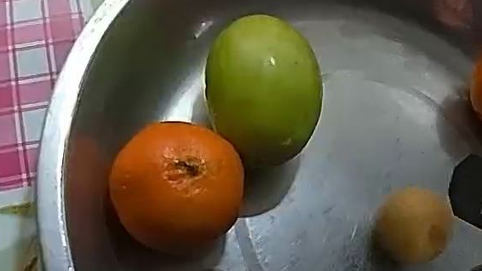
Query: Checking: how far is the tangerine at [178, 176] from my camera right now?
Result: 14.3 cm
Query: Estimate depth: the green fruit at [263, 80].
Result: 15.7 cm
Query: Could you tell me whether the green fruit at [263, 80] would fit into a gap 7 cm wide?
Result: yep
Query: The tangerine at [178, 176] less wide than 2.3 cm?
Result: nope
